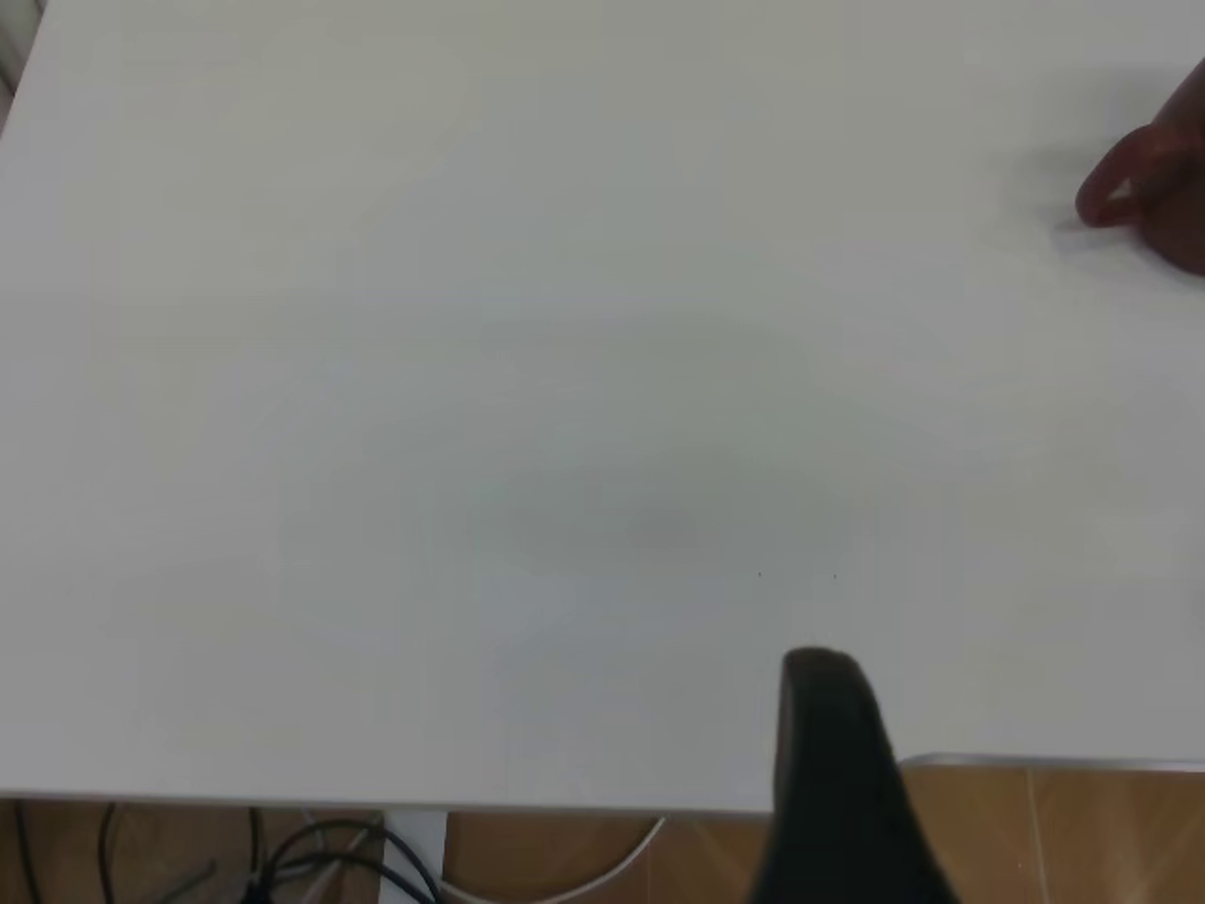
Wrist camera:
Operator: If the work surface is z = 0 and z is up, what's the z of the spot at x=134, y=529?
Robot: Its height is 0.0 cm.
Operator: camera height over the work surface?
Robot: The camera is at 47.9 cm.
